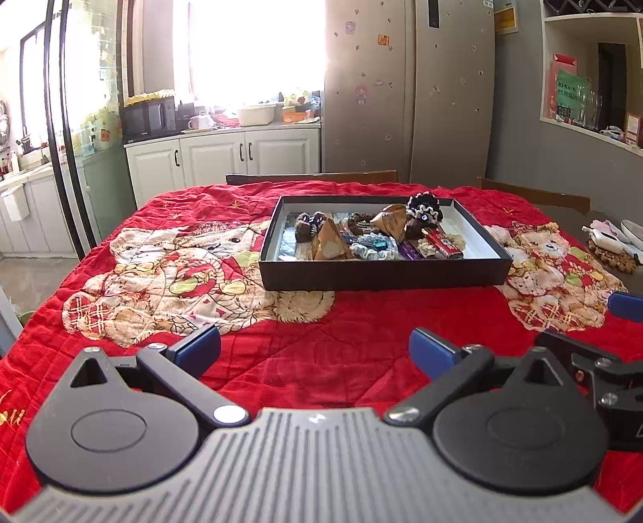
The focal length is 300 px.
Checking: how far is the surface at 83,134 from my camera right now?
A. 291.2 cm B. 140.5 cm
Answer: B. 140.5 cm
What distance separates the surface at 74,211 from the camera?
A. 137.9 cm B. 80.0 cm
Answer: A. 137.9 cm
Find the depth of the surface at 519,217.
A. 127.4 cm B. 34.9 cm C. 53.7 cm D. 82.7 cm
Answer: C. 53.7 cm
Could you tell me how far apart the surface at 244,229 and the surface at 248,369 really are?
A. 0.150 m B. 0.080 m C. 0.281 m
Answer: C. 0.281 m
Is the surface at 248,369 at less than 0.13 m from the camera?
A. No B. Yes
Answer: A. No
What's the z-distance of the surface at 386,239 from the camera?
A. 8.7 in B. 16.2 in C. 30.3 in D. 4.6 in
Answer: B. 16.2 in
